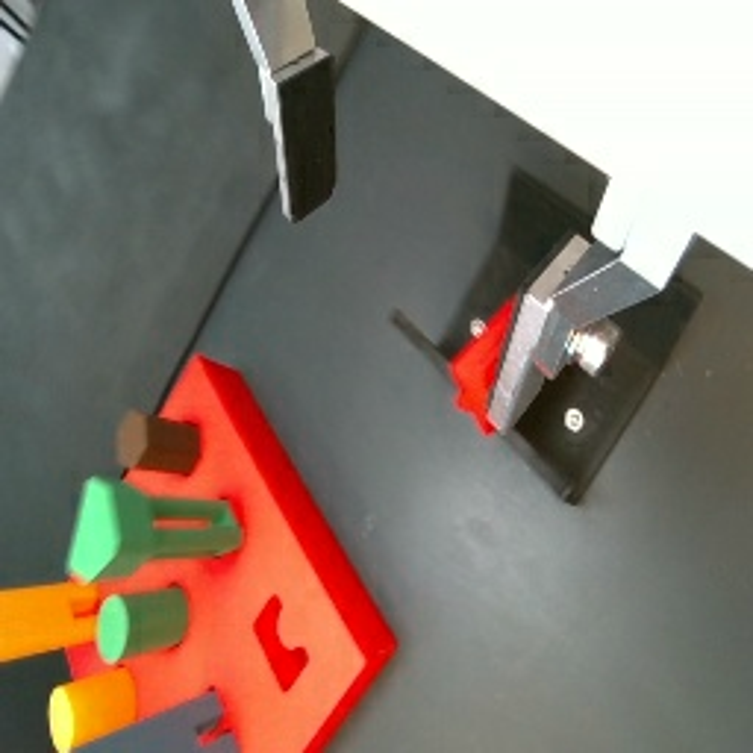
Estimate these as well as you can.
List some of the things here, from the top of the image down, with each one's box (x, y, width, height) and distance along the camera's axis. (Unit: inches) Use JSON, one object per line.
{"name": "red plastic part", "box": [450, 297, 68, 138], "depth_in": 9.3}
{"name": "red plastic part", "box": [103, 356, 294, 397], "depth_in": 11.8}
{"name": "brown peg", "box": [118, 412, 82, 62], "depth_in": 12.7}
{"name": "green plastic peg", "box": [68, 477, 176, 105], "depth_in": 9.6}
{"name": "yellow cylinder", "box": [0, 582, 100, 80], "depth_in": 13.7}
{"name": "green cylinder", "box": [97, 588, 91, 77], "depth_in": 11.8}
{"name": "yellow cylinder", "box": [50, 668, 88, 85], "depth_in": 12.7}

